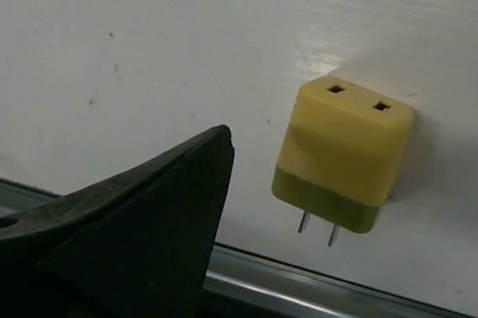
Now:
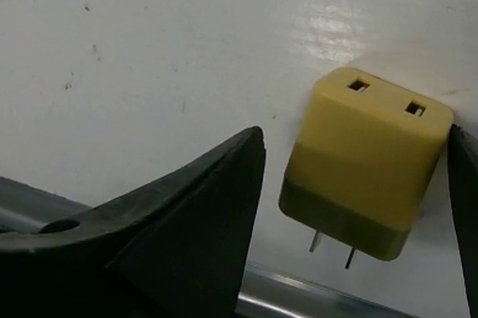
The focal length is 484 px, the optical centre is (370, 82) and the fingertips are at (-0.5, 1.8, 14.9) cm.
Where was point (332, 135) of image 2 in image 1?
[315, 129]
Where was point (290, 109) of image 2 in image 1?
[281, 113]
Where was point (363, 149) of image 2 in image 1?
[339, 137]
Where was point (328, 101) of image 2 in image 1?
[311, 100]
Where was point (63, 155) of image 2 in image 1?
[84, 163]
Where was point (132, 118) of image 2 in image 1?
[146, 127]
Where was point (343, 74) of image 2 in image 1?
[324, 81]
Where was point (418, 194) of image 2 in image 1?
[387, 175]
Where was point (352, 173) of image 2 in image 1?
[330, 156]
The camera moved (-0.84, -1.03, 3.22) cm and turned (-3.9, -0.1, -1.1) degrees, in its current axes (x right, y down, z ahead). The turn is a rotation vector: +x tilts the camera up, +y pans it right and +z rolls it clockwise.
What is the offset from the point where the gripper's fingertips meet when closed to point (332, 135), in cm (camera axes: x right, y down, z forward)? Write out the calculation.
Match in image 1: (315, 129)
Lens distortion: small
Without the rotation = (315, 129) rotated by (3.9, 0.1, 1.1) degrees = (316, 95)
Parallax in y = 95 - 135 = -40 px
Pixels from centre = 95 - 82 = 13 px
Depth = (focal length * move down - pixels from centre * move ahead) / parallax = (484 * (-1.03) - 13 * 3.22) / (-40) = (-498.52 - 41.86) / (-40) = -540.38 / (-40) = 13.5 cm
Right of the camera = (x - centre x) * depth / focal length = (332 - 370) * 13.5 / 484 = -1.1 cm
Down from the camera = (y - centre y) * depth / focal length = (135 - 82) * 13.5 / 484 = 1.5 cm
Offset = (right, down, depth) - fingertips = (-1.1, 1.5, 13.5) - (-0.5, 1.8, 14.9) = (-0.6, -0.3, -1.4) cm
If I closed now, would that point be between the fingertips? maybe
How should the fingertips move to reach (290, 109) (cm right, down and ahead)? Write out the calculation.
Match in image 1: (281, 113)
Lens distortion: small
Without the rotation = (281, 113) rotated by (3.9, 0.1, 1.1) degrees = (282, 78)
Parallax in y = 78 - 109 = -31 px
Pixels from centre = 78 - 82 = -4 px
Depth = (focal length * move down - pixels from centre * move ahead) / parallax = (484 * (-1.03) - (-4) * 3.22) / (-31) = (-498.52 - (-12.88)) / (-31) = -485.64 / (-31) = 15.7 cm
Right of the camera = (x - centre x) * depth / focal length = (290 - 370) * 15.7 / 484 = -2.6 cm
Down from the camera = (y - centre y) * depth / focal length = (109 - 82) * 15.7 / 484 = 0.9 cm
Offset = (right, down, depth) - fingertips = (-2.6, 0.9, 15.7) - (-0.5, 1.8, 14.9) = (-2.1, -0.9, 0.8) cm
If I closed now, would that point be between the fingertips? maybe
